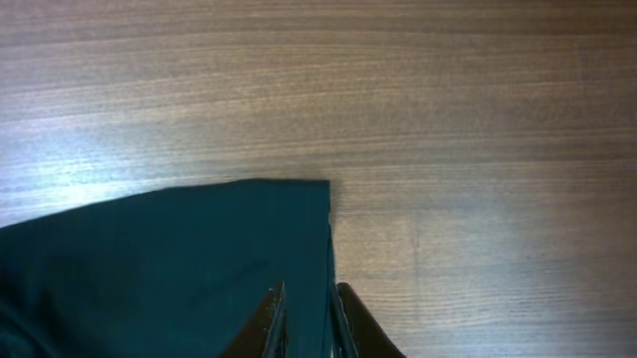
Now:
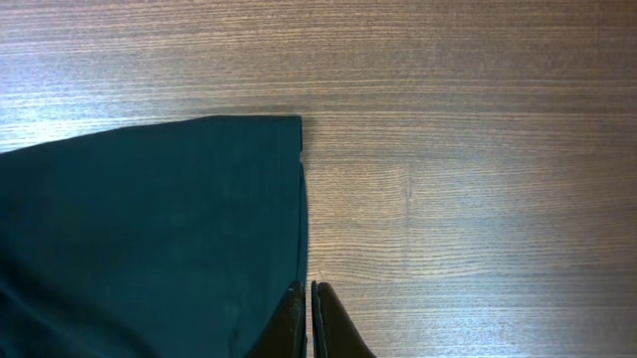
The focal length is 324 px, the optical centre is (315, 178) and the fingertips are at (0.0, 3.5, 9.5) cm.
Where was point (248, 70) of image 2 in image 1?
[261, 133]
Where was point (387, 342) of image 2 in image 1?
out of view
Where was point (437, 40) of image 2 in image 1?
[434, 99]
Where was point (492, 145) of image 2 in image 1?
[494, 194]
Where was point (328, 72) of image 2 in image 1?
[335, 131]
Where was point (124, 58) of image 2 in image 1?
[150, 126]
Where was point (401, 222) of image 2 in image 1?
[411, 271]
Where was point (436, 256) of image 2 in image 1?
[447, 304]
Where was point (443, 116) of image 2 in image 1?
[444, 169]
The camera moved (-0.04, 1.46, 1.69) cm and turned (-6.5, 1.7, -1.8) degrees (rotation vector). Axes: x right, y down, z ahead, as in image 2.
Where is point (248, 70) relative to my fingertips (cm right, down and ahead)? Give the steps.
Same point in image 1: (261, 133)
Lens distortion: small
Corrected for the turn = (261, 133) rotated by (6.5, -1.7, 1.8) degrees = (252, 93)
Disparity in y = 93 - 70 = 23 px
Pixels from centre = 93 - 178 = -85 px
Depth = (focal length * move down - pixels from centre * move ahead) / disparity = (324 * 1.46 - (-85) * 1.69) / 23 = (473.04 - (-143.65)) / 23 = 616.69 / 23 = 26.8 cm
Right of the camera = (x - centre x) * depth / focal length = (248 - 315) * 26.8 / 324 = -5.5 cm
Down from the camera = (y - centre y) * depth / focal length = (70 - 178) * 26.8 / 324 = -8.9 cm
Offset = (right, down, depth) - fingertips = (-5.5, -8.9, 26.8) - (0.0, 3.5, 9.5) = (-5.5, -12.4, 17.3) cm
Between the fingers? no
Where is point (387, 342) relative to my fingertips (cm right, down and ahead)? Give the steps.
Same point in image 1: out of view, so can't triangulate
Depth by eye ≈ 28.2 cm
Right of the camera ≈ 6.4 cm
Down from the camera ≈ 14.5 cm
Offset = (right, down, depth) - fingertips = (6.4, 14.5, 28.2) - (0.0, 3.5, 9.5) = (6.4, 11.0, 18.7) cm
Between the fingers? no
